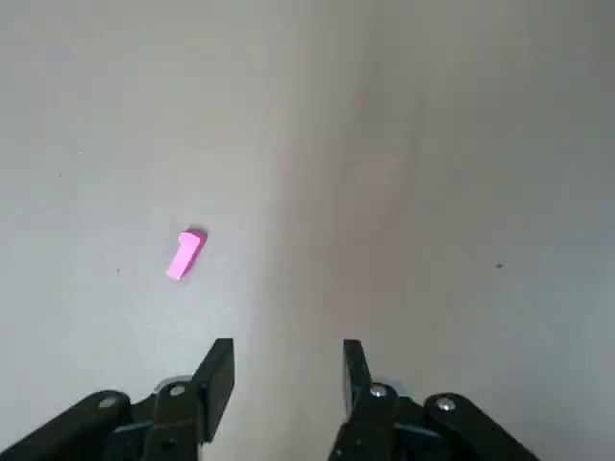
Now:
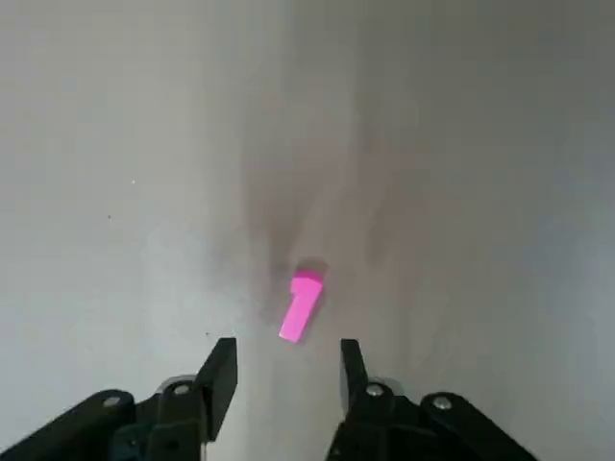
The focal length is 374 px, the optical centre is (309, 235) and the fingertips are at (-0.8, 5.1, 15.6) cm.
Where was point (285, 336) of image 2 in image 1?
[171, 274]
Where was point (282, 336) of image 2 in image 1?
[168, 274]
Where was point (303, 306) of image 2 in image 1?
[187, 254]
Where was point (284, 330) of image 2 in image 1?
[171, 269]
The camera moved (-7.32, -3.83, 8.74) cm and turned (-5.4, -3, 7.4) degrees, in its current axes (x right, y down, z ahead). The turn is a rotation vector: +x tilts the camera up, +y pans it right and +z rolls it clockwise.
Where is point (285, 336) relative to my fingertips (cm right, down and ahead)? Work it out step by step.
In image 1: (171, 274)
Lens distortion: small
Without the rotation = (171, 274) rotated by (5.4, 3, -7.4) degrees = (197, 254)
Parallax in x = 197 - 285 = -88 px
Pixels from centre = 197 - 309 = -112 px
Depth = (focal length · move right - pixels from centre · move ahead) / parallax = (374 · (-7.32) - (-112) · 8.74) / (-88) = (-2737.68 - (-978.88)) / (-88) = -1758.8 / (-88) = 20.0 cm
Right of the camera = (x - centre x) · depth / focal length = (285 - 309) · 20.0 / 374 = -1.3 cm
Down from the camera = (y - centre y) · depth / focal length = (336 - 235) · 20.0 / 374 = 5.4 cm
Offset = (right, down, depth) - fingertips = (-1.3, 5.4, 20.0) - (-0.8, 5.1, 15.6) = (-0.5, 0.3, 4.4) cm
Would closing now pinch that exact spot? no
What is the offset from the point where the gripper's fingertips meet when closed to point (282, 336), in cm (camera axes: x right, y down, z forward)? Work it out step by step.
In image 1: (168, 274)
Lens distortion: small
Without the rotation = (168, 274) rotated by (5.4, 3, -7.4) degrees = (195, 254)
Parallax in x = 195 - 282 = -87 px
Pixels from centre = 195 - 309 = -114 px
Depth = (focal length · move right - pixels from centre · move ahead) / parallax = (374 · (-7.32) - (-114) · 8.74) / (-87) = (-2737.68 - (-996.36)) / (-87) = -1741.32 / (-87) = 20.0 cm
Right of the camera = (x - centre x) · depth / focal length = (282 - 309) · 20.0 / 374 = -1.4 cm
Down from the camera = (y - centre y) · depth / focal length = (336 - 235) · 20.0 / 374 = 5.4 cm
Offset = (right, down, depth) - fingertips = (-1.4, 5.4, 20.0) - (-0.8, 5.1, 15.6) = (-0.6, 0.3, 4.4) cm
Would closing now pinch that exact spot? no
